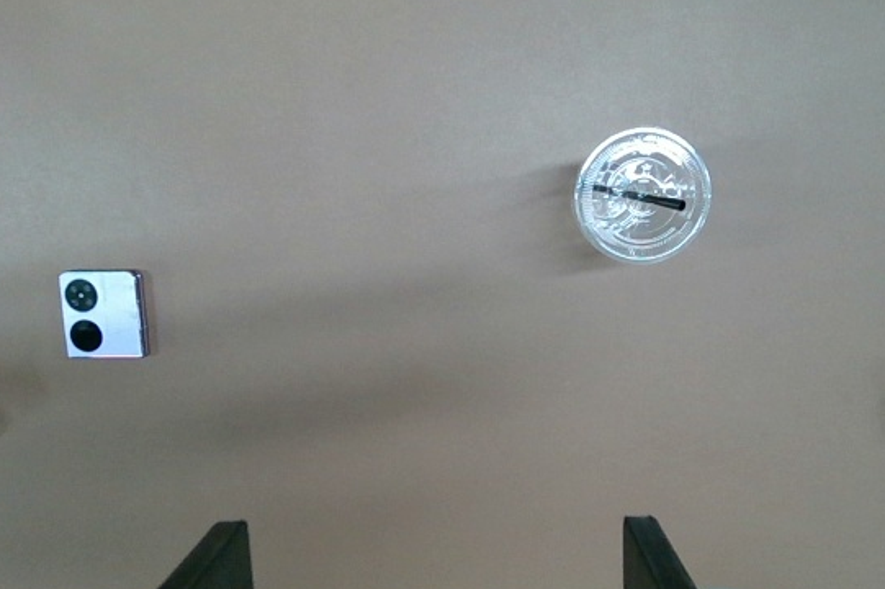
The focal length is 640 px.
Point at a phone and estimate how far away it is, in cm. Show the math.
Position in the image: (103, 300)
Edges: (103, 270), (103, 357)
Size in the image = 357 - 270 = 87 px
Real size: about 8.5 cm
Distance = focal length * real size / size in the image = 640 * 8.5 / 87 = 62.5 cm
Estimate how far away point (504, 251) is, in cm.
60.6
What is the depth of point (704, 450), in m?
0.637
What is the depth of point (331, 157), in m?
0.594
